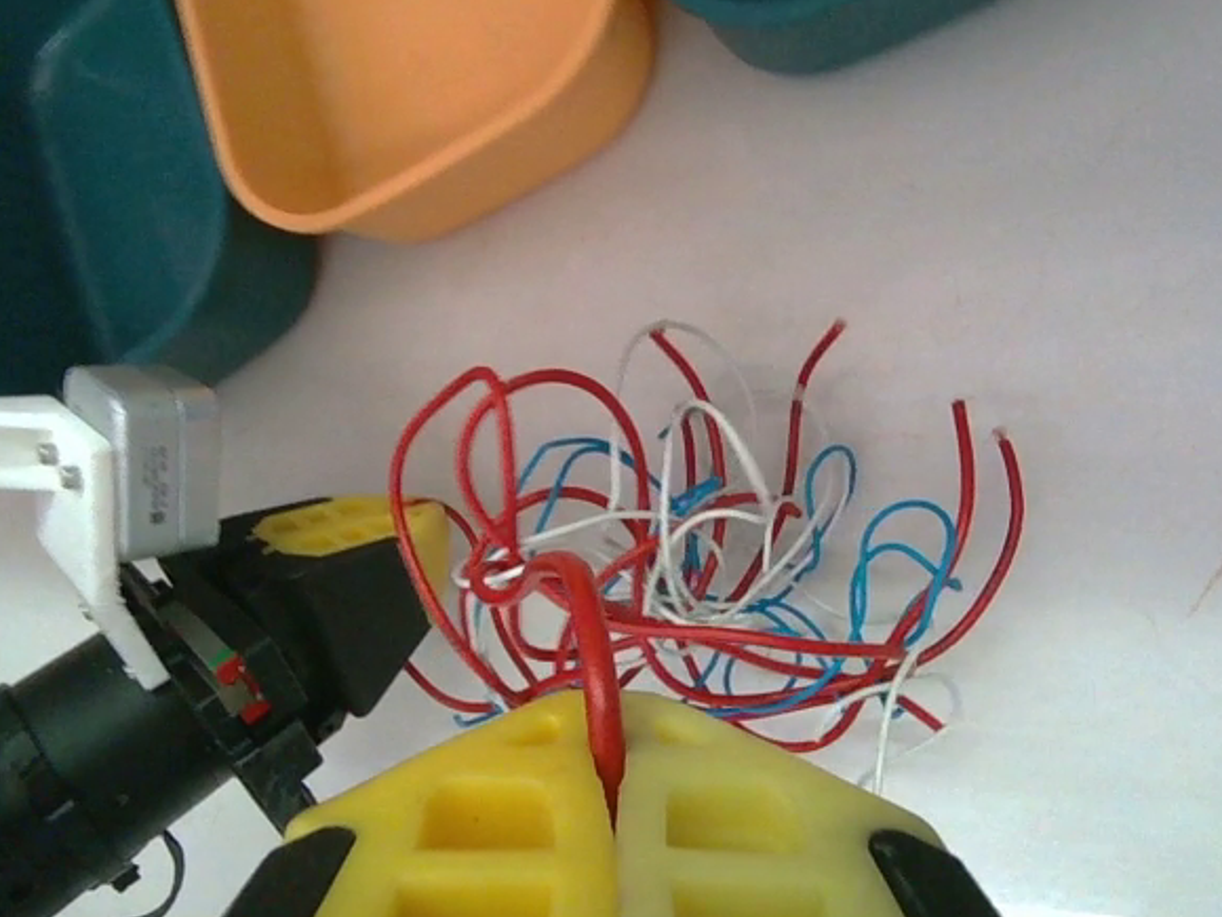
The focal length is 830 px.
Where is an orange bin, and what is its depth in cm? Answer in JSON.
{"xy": [397, 85], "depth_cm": 34.5}
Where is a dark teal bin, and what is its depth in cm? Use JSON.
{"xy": [91, 241], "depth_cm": 41.7}
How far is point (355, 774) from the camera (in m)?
0.342
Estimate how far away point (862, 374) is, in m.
0.270
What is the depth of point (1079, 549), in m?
0.244
